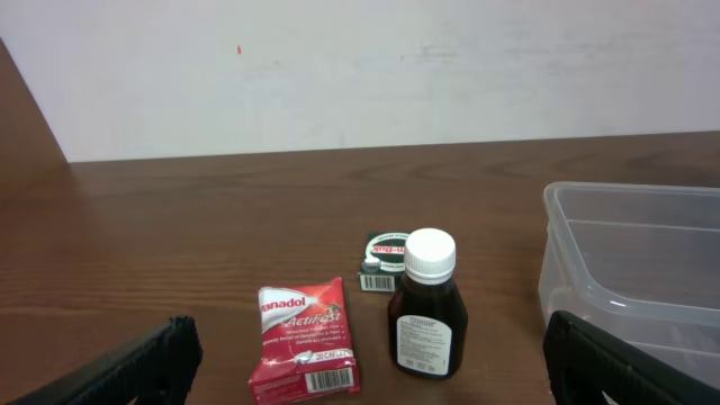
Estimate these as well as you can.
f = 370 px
Shove the red Panadol pack away from the white cap at (x=429, y=243): does it go left or right in this picture? Return JSON.
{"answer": "left"}
Would turning the camera right swing it toward or away from the container at (x=631, y=275)? Return JSON.
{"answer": "toward"}
With pixel rows counted downward from the top edge, which has the larger row number, the red Panadol pack or the white cap at (x=429, y=243)? Return JSON.
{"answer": "the red Panadol pack"}
On a slide of this picture viewed from its printed side, which way from the white cap at (x=429, y=243) is the red Panadol pack, left or right? Return JSON.
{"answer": "left"}
If your eyes travel down the frame, which of the white cap at (x=429, y=243) or the red Panadol pack is the final one they meet? Return JSON.
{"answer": "the red Panadol pack"}
